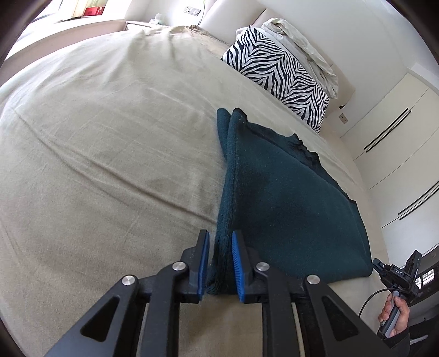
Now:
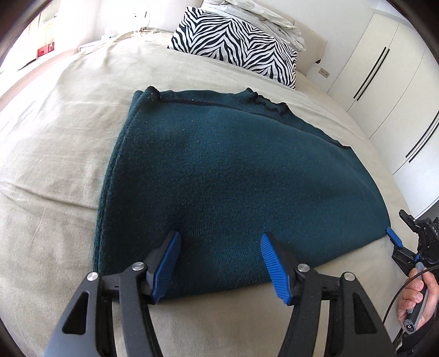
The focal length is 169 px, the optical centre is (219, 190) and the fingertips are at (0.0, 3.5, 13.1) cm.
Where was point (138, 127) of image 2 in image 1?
[243, 155]
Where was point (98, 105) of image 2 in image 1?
[186, 108]
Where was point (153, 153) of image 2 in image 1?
[254, 183]
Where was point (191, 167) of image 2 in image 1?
[275, 200]
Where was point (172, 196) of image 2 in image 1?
[265, 218]
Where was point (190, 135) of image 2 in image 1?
[270, 172]
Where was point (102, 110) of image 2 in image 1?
[193, 117]
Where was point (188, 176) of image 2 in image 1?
[274, 206]
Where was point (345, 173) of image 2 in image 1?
[350, 222]
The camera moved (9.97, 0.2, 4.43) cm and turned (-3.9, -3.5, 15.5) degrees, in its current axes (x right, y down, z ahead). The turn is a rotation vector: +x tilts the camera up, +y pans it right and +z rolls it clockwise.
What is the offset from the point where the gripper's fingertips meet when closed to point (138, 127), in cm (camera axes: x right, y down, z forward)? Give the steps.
In image 1: (243, 155)
Lens distortion: too large to triangulate
Depth by eye ≈ 14.7 cm
Right of the camera ≈ -8.1 cm
Down from the camera ≈ -6.4 cm
From the fingertips = (right, down, depth) - fingertips = (-8.1, -6.4, 14.7) - (0.0, 3.5, 13.1) = (-8.1, -9.9, 1.6) cm
Between the fingers? no
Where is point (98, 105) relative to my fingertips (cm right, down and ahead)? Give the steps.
In image 1: (186, 108)
Lens distortion: too large to triangulate
Depth by eye ≈ 16.3 cm
Right of the camera ≈ -16.6 cm
Down from the camera ≈ -11.5 cm
From the fingertips = (right, down, depth) - fingertips = (-16.6, -11.5, 16.3) - (0.0, 3.5, 13.1) = (-16.6, -15.0, 3.2) cm
Between the fingers? no
